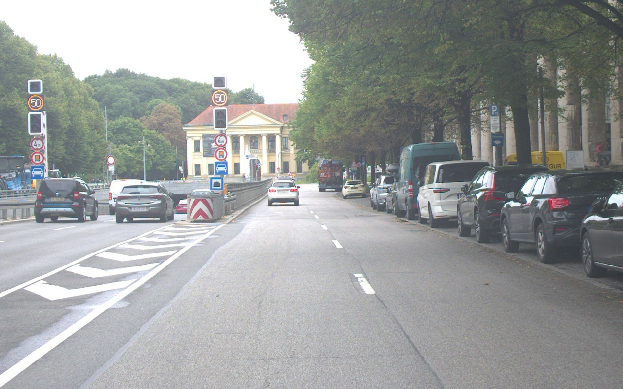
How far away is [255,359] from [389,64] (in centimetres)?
2450

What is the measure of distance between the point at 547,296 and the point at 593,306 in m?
1.04

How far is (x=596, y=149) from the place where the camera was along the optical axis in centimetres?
5607

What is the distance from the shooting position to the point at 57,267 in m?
19.2

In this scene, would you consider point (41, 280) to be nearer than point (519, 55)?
Yes

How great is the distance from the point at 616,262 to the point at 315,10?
8629 millimetres

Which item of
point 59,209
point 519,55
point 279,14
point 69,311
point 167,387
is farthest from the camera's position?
point 59,209

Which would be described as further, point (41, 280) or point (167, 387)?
point (41, 280)

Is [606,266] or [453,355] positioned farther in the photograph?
[606,266]

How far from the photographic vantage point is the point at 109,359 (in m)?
9.27

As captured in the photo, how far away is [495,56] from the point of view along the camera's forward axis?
31578 mm

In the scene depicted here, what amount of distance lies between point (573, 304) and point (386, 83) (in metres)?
18.7

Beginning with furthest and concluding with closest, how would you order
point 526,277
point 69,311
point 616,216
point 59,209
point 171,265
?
1. point 59,209
2. point 171,265
3. point 526,277
4. point 616,216
5. point 69,311

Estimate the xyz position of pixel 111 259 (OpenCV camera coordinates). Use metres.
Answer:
(-3.69, 1.28, 20.77)

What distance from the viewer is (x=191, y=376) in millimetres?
8540

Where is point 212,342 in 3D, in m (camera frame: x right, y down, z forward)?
(-0.89, 1.38, 10.16)

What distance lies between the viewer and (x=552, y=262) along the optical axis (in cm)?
1819

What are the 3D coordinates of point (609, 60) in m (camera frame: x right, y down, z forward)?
(7.61, -3.27, 28.16)

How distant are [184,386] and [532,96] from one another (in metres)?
24.9

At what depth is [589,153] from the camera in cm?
5381

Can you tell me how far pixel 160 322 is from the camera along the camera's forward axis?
38.5ft

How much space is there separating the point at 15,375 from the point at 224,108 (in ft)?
132

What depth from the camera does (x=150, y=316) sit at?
12190 mm
